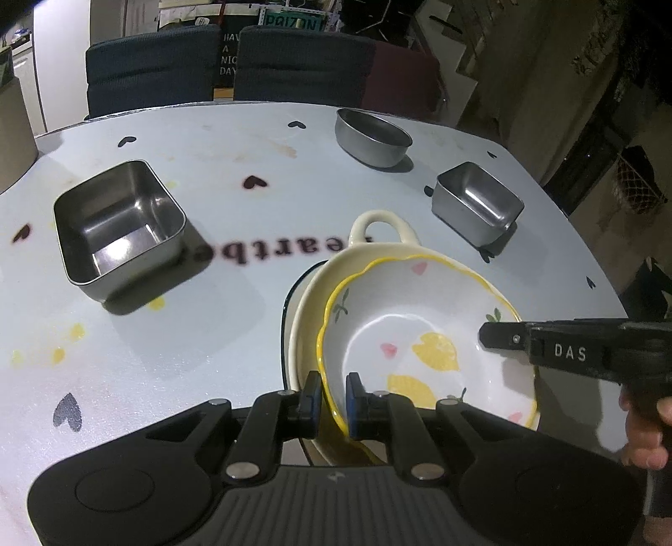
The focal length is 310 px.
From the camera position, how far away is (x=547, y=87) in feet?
5.671

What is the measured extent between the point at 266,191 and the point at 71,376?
0.882 feet

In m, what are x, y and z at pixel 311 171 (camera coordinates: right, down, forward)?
(-0.030, -0.171, 0.364)

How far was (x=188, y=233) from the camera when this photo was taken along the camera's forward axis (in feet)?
0.887

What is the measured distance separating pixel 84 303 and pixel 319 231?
0.236 meters

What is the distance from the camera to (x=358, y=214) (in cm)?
33.6

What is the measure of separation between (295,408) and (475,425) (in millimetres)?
59

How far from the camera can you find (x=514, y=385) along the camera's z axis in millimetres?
186

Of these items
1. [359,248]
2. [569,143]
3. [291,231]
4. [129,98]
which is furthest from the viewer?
[569,143]

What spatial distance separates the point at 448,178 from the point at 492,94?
2.700 meters

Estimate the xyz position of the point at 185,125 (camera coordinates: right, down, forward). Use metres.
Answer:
(-0.227, -0.279, 0.379)

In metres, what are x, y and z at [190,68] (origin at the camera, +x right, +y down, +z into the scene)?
(-0.388, -0.646, 0.591)

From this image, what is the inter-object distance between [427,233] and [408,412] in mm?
296

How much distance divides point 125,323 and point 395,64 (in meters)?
1.995

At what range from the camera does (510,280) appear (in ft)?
1.122

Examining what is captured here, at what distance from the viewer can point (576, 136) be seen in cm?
168.4

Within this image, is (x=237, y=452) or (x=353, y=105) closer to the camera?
(x=237, y=452)

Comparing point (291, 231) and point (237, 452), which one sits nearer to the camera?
point (237, 452)

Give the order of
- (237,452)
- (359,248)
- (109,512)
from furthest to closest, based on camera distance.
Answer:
(359,248), (237,452), (109,512)

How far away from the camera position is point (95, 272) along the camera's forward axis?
0.224 meters

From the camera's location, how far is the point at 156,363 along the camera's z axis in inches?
7.91

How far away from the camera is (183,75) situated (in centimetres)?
60.1
